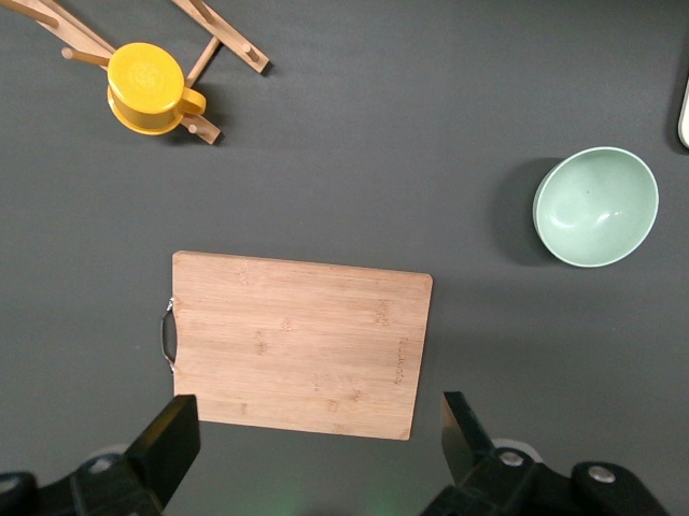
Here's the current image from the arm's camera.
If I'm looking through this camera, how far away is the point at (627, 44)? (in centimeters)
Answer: 47.6 cm or so.
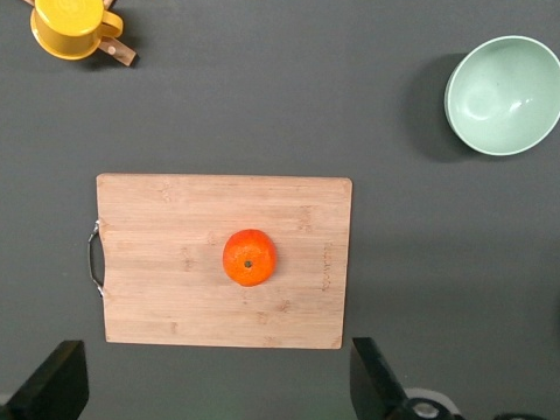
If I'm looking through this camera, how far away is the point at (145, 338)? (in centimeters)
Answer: 62.9 cm or so.
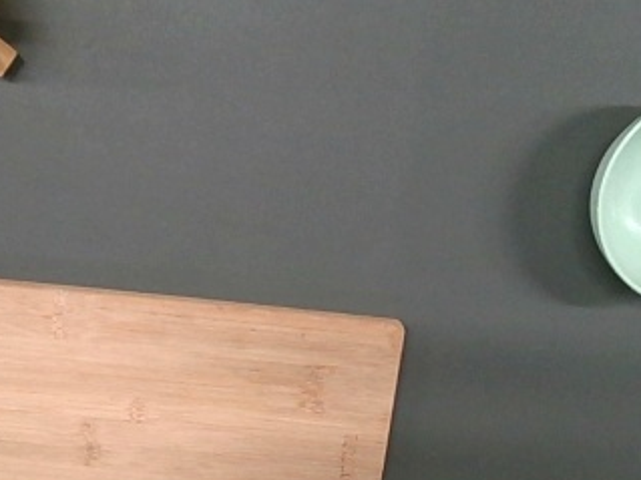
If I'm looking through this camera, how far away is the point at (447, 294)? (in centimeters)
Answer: 55.9 cm or so.
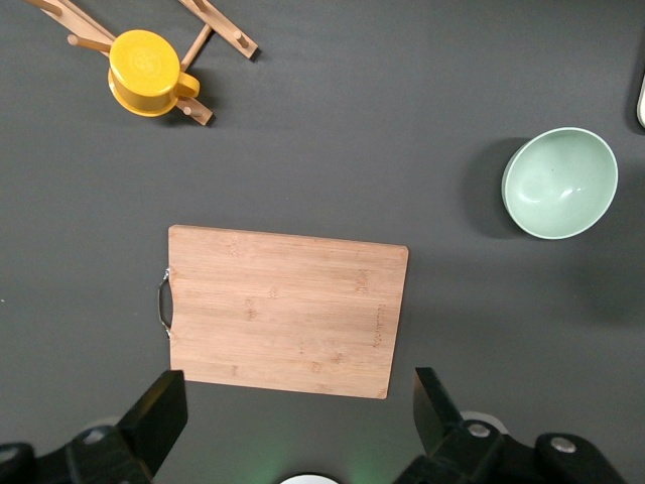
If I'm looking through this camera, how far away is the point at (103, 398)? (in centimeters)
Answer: 62.0 cm or so.
